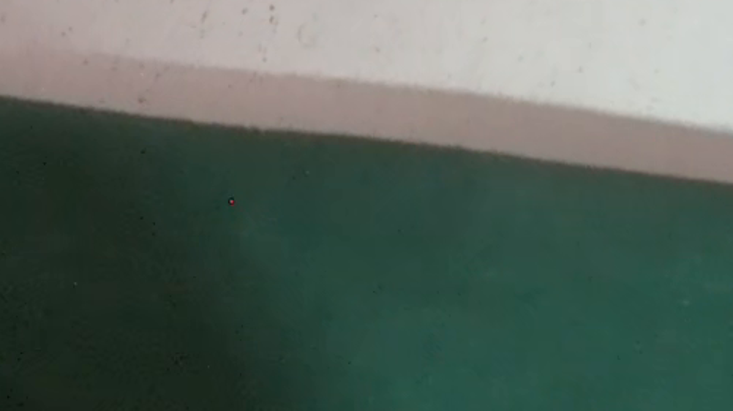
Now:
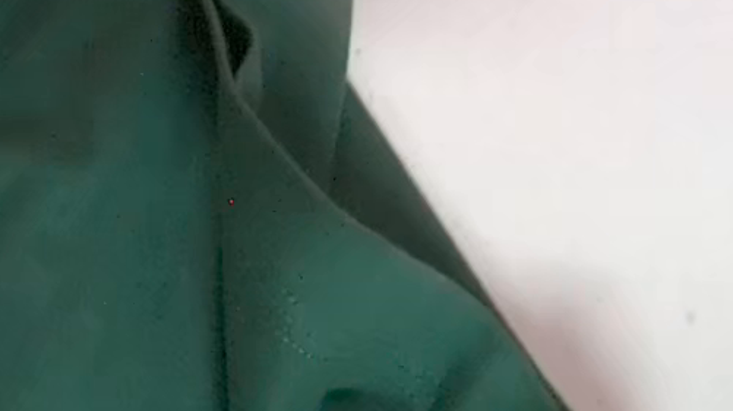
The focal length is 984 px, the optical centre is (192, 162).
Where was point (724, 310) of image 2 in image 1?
out of view
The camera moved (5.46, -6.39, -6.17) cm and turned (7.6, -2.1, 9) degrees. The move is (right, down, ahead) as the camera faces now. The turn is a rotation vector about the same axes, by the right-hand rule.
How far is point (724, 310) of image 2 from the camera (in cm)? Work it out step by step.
Same point in image 1: out of view, so can't triangulate
Depth ≈ 24.7 cm
